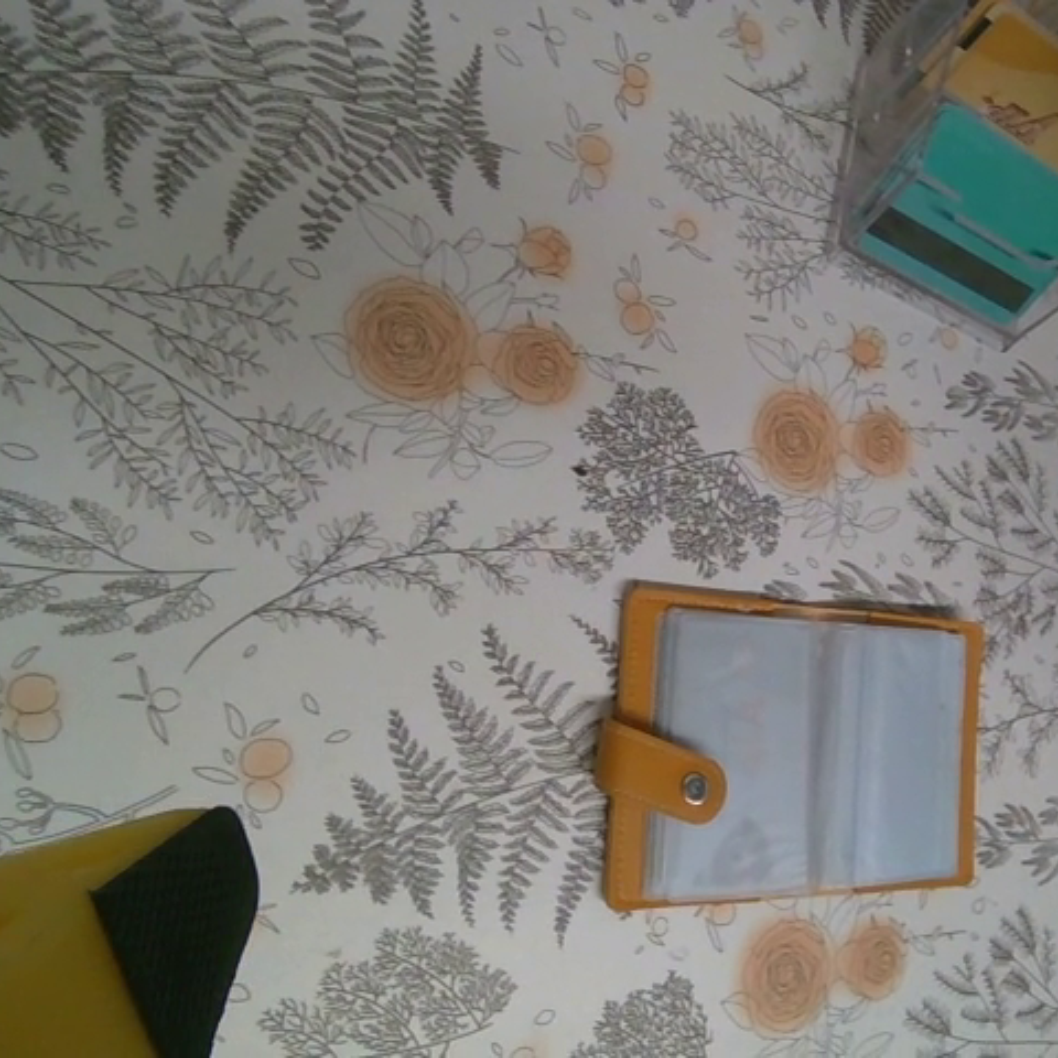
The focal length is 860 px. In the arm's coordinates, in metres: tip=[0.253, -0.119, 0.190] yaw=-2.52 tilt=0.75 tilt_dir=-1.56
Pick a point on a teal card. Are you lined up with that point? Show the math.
Teal card: at (970, 219)
Spot straight below the gripper: (373, 730)
Error right in the image ≈ 0.212 m
Error up in the image ≈ 0.186 m
Image right, in the arm's axes = (cos(yaw), sin(yaw)) = (cos(-2.52), sin(-2.52)) = (-0.813, -0.582)
Image up, in the arm's axes = (-sin(yaw), cos(yaw)) = (0.582, -0.813)
Move = error right × image right + error up × image up = 0.212 × (-0.813, -0.582) + 0.186 × (0.582, -0.813) = (-0.064, -0.275) m
New position = tip + move = (0.253, -0.119) + (-0.064, -0.275) = (0.189, -0.394) m
Distance to move = √((-0.064)² + (-0.275)²) = 0.282 m
Lined up (within 0.02 m)? 0.282 ≥ 0.02, so no
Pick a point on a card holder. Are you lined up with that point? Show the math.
Card holder: at (805, 743)
Spot straight below the gripper: (373, 730)
Error right in the image ≈ 0.147 m
Error up in the image ≈ -0.012 m
Image right, in the arm's axes = (cos(yaw), sin(yaw)) = (cos(-2.52), sin(-2.52)) = (-0.813, -0.582)
Image up, in the arm's axes = (-sin(yaw), cos(yaw)) = (0.582, -0.813)
Move = error right × image right + error up × image up = 0.147 × (-0.813, -0.582) + (-0.012) × (0.582, -0.813) = (-0.126, -0.076) m
New position = tip + move = (0.253, -0.119) + (-0.126, -0.076) = (0.127, -0.195) m
Distance to move = √((-0.126)² + (-0.076)²) = 0.147 m
Lined up (within 0.02 m)? 0.147 ≥ 0.02, so no
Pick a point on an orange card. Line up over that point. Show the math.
Orange card: at (1052, 102)
Spot straight below the gripper: (373, 730)
Error right in the image ≈ 0.239 m
Error up in the image ≈ 0.232 m
Image right, in the arm's axes = (cos(yaw), sin(yaw)) = (cos(-2.52), sin(-2.52)) = (-0.813, -0.582)
Image up, in the arm's axes = (-sin(yaw), cos(yaw)) = (0.582, -0.813)
Move = error right × image right + error up × image up = 0.239 × (-0.813, -0.582) + 0.232 × (0.582, -0.813) = (-0.059, -0.328) m
New position = tip + move = (0.253, -0.119) + (-0.059, -0.328) = (0.194, -0.447) m
Distance to move = √((-0.059)² + (-0.328)²) = 0.333 m
Lined up to begin with (within 0.02 m)? 0.333 ≥ 0.02, so no
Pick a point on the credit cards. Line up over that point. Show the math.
Credit cards: at (1003, 177)
Spot straight below the gripper: (373, 730)
Error right in the image ≈ 0.217 m
Error up in the image ≈ 0.199 m
Image right, in the arm's axes = (cos(yaw), sin(yaw)) = (cos(-2.52), sin(-2.52)) = (-0.813, -0.582)
Image up, in the arm's axes = (-sin(yaw), cos(yaw)) = (0.582, -0.813)
Move = error right × image right + error up × image up = 0.217 × (-0.813, -0.582) + 0.199 × (0.582, -0.813) = (-0.061, -0.288) m
New position = tip + move = (0.253, -0.119) + (-0.061, -0.288) = (0.192, -0.407) m
Distance to move = √((-0.061)² + (-0.288)²) = 0.294 m
Lined up to begin with (within 0.02 m)? 0.294 ≥ 0.02, so no
